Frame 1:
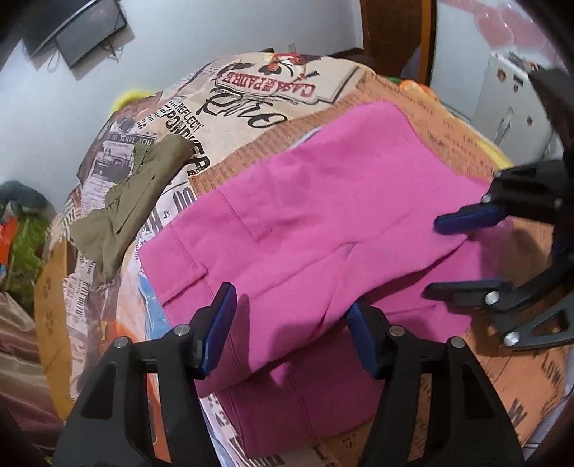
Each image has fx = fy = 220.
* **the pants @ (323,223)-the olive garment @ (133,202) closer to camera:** pants
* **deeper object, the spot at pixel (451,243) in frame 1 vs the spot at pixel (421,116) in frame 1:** spot at pixel (421,116) in frame 1
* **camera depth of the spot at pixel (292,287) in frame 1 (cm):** 14
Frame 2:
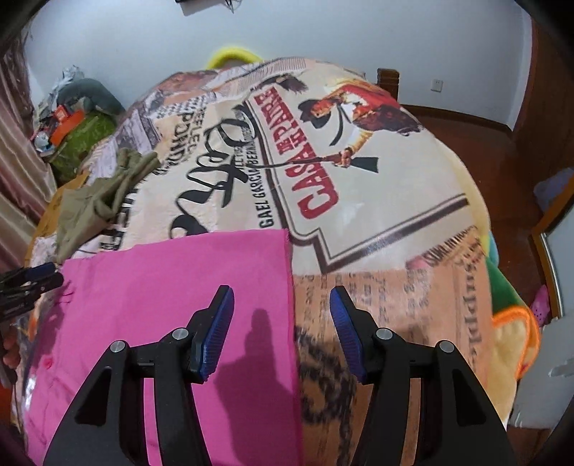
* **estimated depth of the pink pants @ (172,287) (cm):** 18
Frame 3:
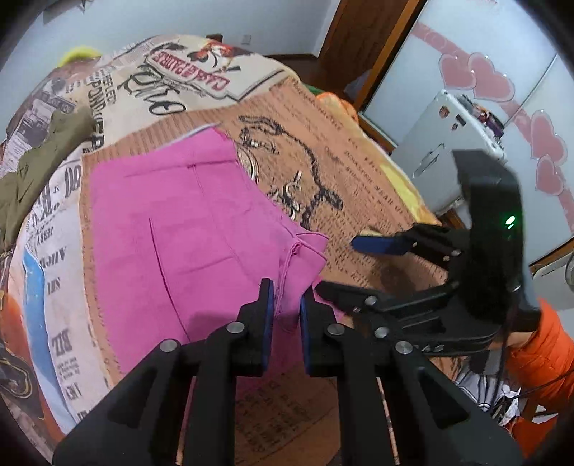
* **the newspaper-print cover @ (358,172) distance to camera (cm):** 32
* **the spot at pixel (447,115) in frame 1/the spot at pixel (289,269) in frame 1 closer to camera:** spot at pixel (289,269) in frame 1
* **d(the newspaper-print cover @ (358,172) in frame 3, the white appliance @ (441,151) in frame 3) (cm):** 69
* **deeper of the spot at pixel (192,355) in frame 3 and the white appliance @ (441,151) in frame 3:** white appliance @ (441,151) in frame 3
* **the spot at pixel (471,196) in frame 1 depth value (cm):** 16
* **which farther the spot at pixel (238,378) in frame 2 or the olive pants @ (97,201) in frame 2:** olive pants @ (97,201) in frame 2
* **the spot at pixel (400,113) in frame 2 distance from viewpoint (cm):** 20
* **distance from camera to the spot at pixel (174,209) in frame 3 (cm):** 16
